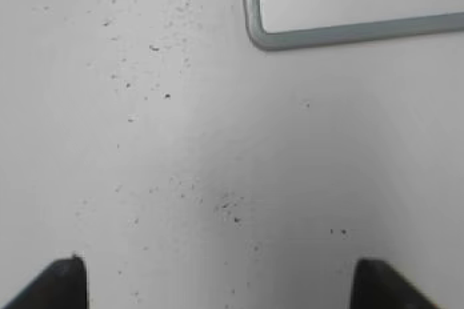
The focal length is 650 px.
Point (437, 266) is zero centimetres above the work surface.
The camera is thirty-three centimetres above the work surface.
